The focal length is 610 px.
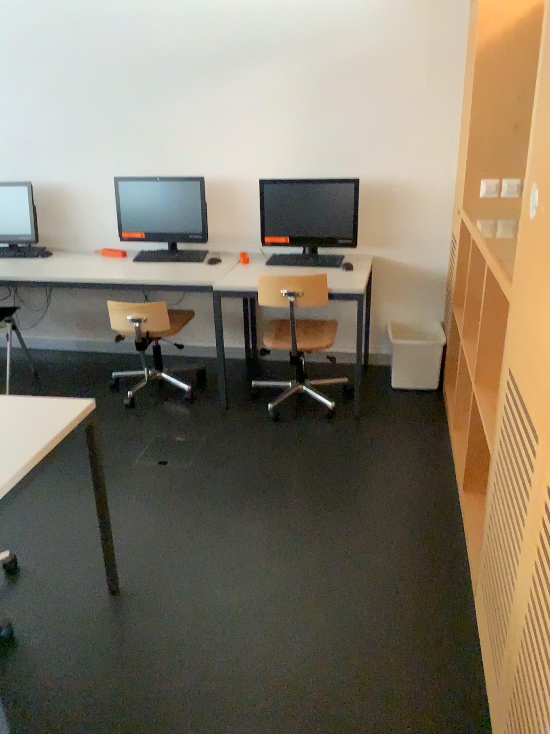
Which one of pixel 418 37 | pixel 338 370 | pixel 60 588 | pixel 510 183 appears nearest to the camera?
pixel 60 588

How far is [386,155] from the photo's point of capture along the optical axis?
3.59m

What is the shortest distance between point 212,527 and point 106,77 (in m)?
2.82

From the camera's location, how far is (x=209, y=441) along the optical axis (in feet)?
10.4

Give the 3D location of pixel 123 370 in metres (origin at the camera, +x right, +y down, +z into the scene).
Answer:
(-1.01, 0.07, 4.11)

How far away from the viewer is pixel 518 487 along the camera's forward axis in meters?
1.53

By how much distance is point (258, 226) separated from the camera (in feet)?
12.5

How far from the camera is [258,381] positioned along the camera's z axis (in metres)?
3.75

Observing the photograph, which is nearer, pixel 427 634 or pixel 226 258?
pixel 427 634

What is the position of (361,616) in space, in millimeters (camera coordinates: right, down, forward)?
(288, 850, 2016)

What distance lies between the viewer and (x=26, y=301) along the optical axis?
4266 millimetres

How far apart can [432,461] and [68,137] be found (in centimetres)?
299

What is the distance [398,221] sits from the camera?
12.2 feet

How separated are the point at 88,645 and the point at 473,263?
2339 mm

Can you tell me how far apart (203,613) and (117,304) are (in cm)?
221

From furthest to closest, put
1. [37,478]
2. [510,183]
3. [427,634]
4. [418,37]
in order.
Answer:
[418,37]
[510,183]
[37,478]
[427,634]

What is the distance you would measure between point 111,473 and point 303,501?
0.92 meters

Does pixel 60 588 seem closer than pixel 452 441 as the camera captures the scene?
Yes

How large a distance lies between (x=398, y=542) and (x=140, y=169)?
2.79 meters

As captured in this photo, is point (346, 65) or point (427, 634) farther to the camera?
point (346, 65)

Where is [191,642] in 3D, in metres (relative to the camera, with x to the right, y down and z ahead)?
(-0.26, 0.90, 1.93)

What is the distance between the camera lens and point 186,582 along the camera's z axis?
2.18 m

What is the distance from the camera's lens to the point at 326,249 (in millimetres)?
3629
